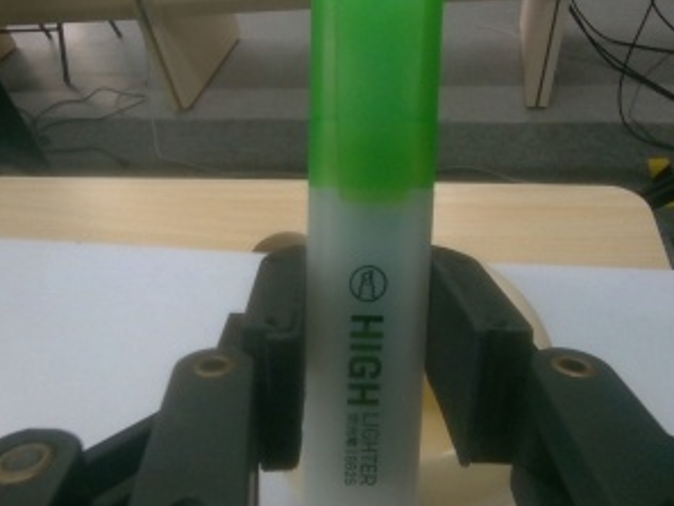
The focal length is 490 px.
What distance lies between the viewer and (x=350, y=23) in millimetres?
80

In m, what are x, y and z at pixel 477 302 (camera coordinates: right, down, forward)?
(0.023, 0.008, 0.081)

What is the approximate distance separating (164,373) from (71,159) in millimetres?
1563

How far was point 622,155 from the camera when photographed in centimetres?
131.2

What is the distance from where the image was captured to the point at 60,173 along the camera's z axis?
1.542m

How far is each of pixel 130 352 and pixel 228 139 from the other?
4.385ft

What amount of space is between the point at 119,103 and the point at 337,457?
193.3 cm

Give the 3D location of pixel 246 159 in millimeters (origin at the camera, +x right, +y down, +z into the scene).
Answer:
(-275, -280, 1478)

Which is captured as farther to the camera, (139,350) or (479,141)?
(479,141)

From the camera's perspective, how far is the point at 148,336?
0.293m

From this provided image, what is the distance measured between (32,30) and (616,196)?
8.512ft

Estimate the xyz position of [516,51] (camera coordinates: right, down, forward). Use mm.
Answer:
(598, -675, 1663)

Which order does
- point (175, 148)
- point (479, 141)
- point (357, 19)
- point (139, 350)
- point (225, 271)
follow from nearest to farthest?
point (357, 19) < point (139, 350) < point (225, 271) < point (479, 141) < point (175, 148)

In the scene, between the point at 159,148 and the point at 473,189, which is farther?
the point at 159,148

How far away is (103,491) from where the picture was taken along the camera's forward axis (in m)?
0.063

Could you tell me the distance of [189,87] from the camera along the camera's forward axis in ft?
5.389

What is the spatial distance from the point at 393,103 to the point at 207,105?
5.580 feet

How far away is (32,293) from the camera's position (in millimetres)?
328

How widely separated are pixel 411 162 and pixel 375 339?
32mm

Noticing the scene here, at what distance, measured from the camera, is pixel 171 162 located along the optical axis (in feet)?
4.940

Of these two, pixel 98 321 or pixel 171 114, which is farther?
pixel 171 114

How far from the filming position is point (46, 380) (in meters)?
0.281

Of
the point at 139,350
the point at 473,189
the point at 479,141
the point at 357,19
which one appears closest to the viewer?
the point at 357,19
